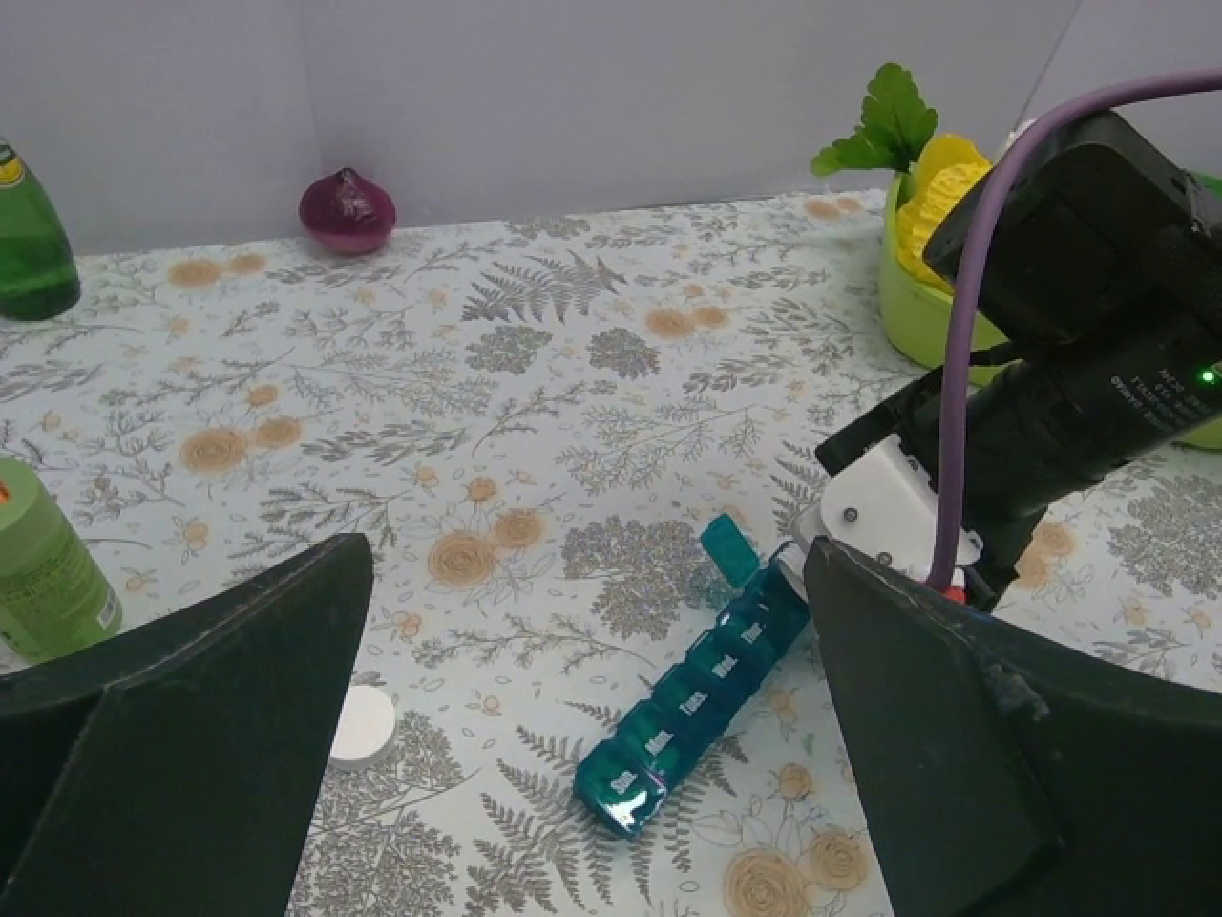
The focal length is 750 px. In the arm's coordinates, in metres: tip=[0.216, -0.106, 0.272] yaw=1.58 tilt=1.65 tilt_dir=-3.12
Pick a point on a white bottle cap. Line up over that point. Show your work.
White bottle cap: at (363, 744)
Where the gripper would land: (510, 901)
Gap right in the picture ≈ -0.076 m
Gap up in the picture ≈ 0.062 m
Picture right, in the arm's axes = (cos(yaw), sin(yaw)) = (cos(1.58), sin(1.58)) = (-0.009, 1.000)
Picture up, in the arm's axes = (-sin(yaw), cos(yaw)) = (-1.000, -0.009)
Move = gap right · picture right + gap up · picture up = -0.076 · (-0.009, 1.000) + 0.062 · (-1.000, -0.009) = (-0.061, -0.077) m
Goal = tip + move = (0.216, -0.106) + (-0.061, -0.077) = (0.155, -0.183) m
Distance to move = √((-0.061)² + (-0.077)²) = 0.098 m
Lined up before the move (within 0.02 m)? 0.098 ≥ 0.02, so no
